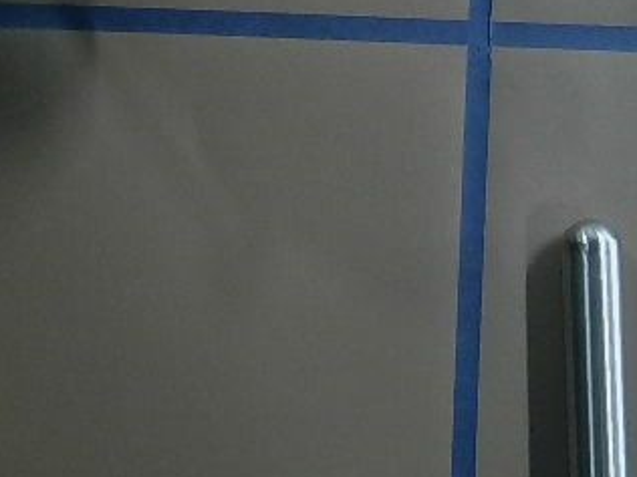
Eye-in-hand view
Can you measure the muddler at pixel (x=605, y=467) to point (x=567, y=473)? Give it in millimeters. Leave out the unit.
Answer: 19
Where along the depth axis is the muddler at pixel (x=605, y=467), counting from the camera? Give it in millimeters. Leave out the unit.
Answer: 354
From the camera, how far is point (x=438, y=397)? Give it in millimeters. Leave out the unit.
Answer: 375
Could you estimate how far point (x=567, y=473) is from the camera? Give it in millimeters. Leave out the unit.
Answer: 368
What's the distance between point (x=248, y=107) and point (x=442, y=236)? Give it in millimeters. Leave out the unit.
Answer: 92
